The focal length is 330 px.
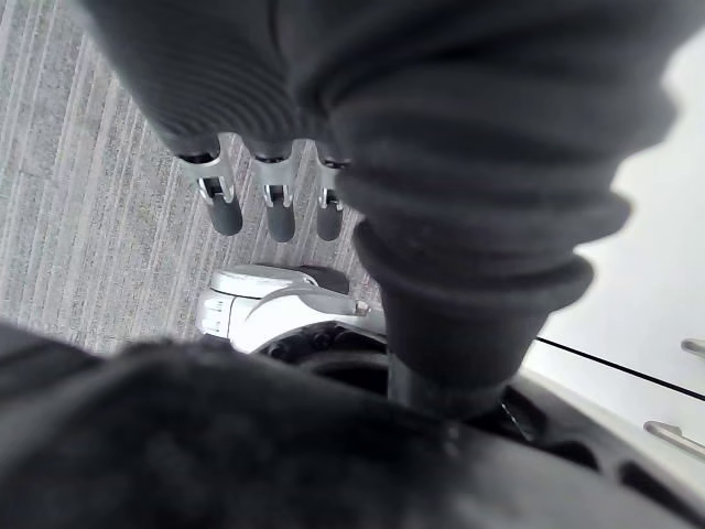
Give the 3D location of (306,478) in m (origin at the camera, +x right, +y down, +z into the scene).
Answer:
(-0.008, 0.030, 0.050)

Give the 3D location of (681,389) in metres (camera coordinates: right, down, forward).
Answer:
(0.219, 0.079, 0.228)

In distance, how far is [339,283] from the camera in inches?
25.92

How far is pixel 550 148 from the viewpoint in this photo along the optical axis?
0.163ft

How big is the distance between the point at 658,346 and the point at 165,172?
2.124ft

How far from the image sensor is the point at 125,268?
0.55m

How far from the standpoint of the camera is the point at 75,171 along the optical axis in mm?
503

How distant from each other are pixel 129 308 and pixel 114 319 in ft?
0.10

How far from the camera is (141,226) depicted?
54.2 centimetres

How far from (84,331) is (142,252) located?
0.16m

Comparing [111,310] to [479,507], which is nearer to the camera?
[479,507]

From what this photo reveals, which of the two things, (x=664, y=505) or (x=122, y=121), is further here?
(x=122, y=121)

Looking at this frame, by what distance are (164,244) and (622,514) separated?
2.053ft

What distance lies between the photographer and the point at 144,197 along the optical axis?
0.54 m

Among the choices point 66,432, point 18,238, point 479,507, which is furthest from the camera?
point 18,238

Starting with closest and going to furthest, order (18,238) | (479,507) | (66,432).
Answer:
(66,432) → (479,507) → (18,238)

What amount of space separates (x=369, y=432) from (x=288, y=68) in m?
0.07

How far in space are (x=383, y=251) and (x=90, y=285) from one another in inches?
25.06

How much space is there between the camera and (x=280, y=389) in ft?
0.19

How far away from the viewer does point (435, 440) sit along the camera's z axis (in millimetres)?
67

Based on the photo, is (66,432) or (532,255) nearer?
(66,432)

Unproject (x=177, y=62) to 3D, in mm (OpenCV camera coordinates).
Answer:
(-40, -46, 72)

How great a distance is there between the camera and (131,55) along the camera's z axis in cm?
7.2
